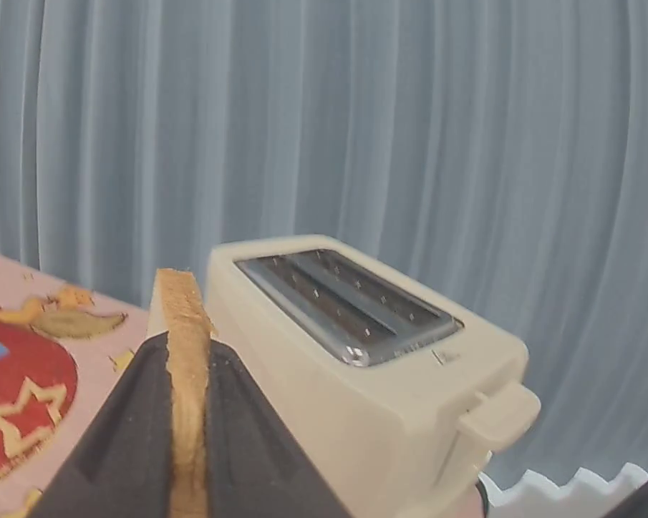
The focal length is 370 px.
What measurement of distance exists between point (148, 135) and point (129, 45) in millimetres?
276

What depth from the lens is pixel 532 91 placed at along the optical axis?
0.756 m

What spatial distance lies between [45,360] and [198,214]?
2.101 ft

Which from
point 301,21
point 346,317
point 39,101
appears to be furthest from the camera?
point 39,101

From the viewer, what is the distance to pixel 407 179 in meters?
0.838

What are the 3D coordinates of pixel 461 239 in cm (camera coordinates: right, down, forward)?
(30.9, -3.4, 87.0)

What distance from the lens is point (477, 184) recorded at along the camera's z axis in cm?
82.4

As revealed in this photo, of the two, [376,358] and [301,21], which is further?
[301,21]

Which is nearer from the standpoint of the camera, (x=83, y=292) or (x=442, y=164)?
(x=83, y=292)

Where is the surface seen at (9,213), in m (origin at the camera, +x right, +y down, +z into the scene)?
(-1.072, -0.098, 0.989)

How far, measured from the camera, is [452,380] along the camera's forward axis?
0.190 meters

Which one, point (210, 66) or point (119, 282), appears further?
point (119, 282)

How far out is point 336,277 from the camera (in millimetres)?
293

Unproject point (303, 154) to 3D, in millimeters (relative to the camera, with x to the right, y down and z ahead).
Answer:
(-41, -231, 826)

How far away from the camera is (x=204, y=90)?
31.39 inches

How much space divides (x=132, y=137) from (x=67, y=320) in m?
0.683

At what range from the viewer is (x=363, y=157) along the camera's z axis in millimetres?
832

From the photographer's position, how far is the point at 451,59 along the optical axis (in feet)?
2.465

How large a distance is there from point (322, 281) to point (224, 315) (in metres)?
0.074

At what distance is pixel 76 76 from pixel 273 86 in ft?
2.014

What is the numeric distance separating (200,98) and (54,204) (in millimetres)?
603

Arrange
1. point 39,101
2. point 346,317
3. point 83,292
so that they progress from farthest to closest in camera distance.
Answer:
1. point 39,101
2. point 83,292
3. point 346,317

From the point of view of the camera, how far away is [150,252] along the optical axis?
0.973 meters
